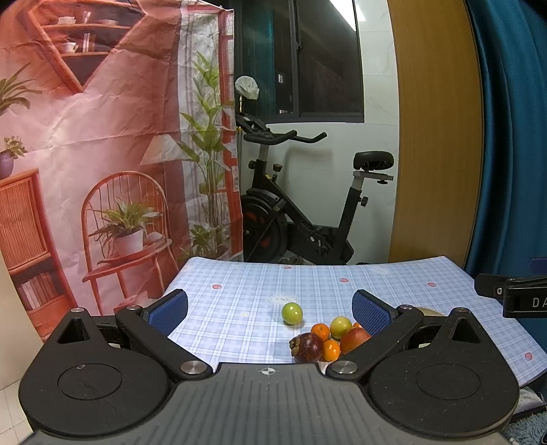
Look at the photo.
**Looking at this photo, is the lone green fruit at pixel <292, 313> or the exercise bike at pixel <298, 214> farther from where the picture was taken?**
the exercise bike

**If you measured from the camera, how much farther would the point at <378, 253> be than the printed backdrop at pixel <102, 154>?**
about 28.7 inches

**The point at <463, 276> vs the dark mangosteen at pixel <307, 346>: is the first one nearer the camera? Yes or no?**
no

**Next: the point at <329, 110> or the point at <452, 199>, which is closer to the camera?**
the point at <452, 199>

**What depth does the camera see the point at <327, 46> at?**
about 53.5 inches

**Out of the point at <373, 165> and the point at <460, 88>, which one is the farther away?**
the point at <373, 165>

**In three-dimensional space, how far apart are the exercise bike at pixel <298, 214> and the dark mangosteen at pixel <307, 346>?**
about 40.8 inches

**How far would I have to move to get from the point at <373, 165> to the lone green fruit at pixel <292, 313> in a straight line?**
about 32.6 inches

